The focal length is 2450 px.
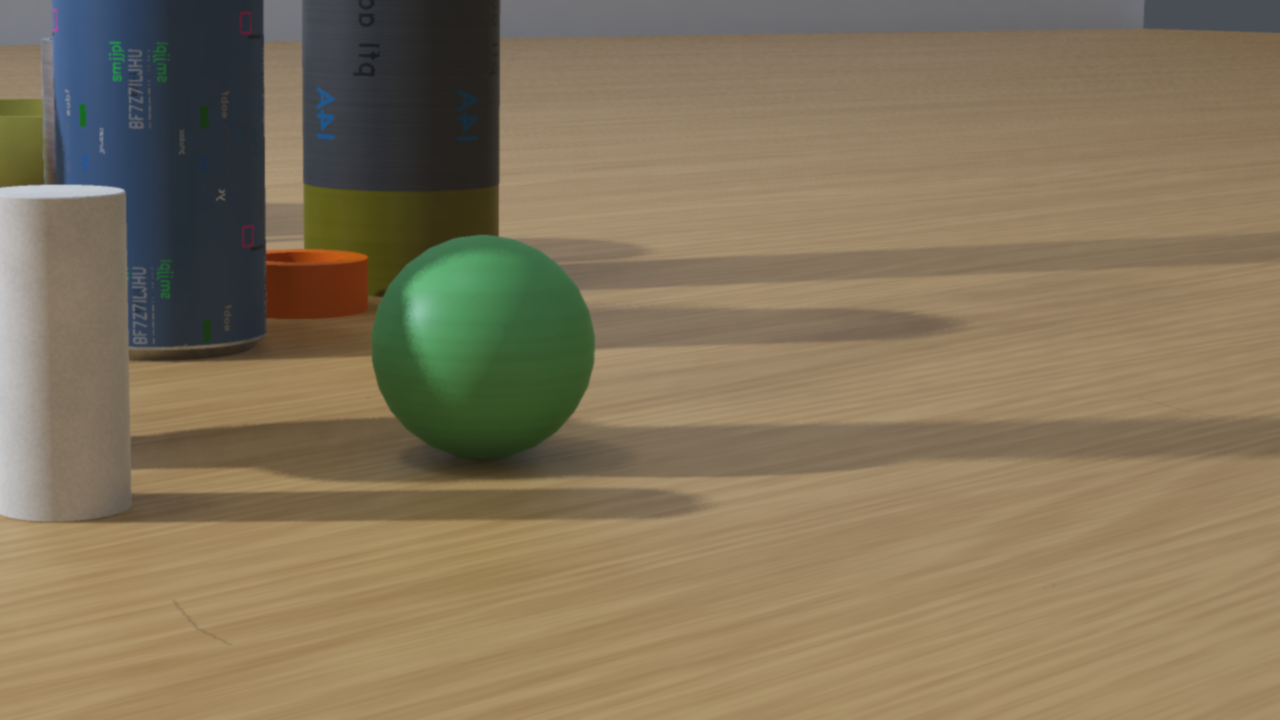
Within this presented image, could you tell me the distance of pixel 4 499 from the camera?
551 millimetres

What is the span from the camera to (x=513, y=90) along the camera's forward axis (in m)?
2.450

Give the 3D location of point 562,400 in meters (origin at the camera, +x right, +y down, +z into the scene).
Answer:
(-0.019, 0.010, 0.609)

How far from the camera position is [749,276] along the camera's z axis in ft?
3.290

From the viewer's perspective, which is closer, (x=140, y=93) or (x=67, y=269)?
(x=67, y=269)

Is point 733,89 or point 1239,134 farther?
point 733,89

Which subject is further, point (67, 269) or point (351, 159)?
point (351, 159)

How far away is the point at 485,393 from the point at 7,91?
1.807 meters

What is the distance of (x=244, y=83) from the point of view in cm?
77.1

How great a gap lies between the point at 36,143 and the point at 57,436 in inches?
21.48

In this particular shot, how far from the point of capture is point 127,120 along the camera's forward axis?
754 millimetres

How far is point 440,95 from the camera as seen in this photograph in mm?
918

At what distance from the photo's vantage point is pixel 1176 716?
1.369ft

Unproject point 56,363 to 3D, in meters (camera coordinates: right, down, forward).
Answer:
(-0.129, 0.001, 0.542)

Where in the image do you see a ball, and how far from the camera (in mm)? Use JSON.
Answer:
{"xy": [483, 347], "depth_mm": 595}

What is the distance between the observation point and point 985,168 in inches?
61.76

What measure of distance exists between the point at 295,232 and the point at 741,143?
66.8 cm

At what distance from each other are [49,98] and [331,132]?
0.126 m
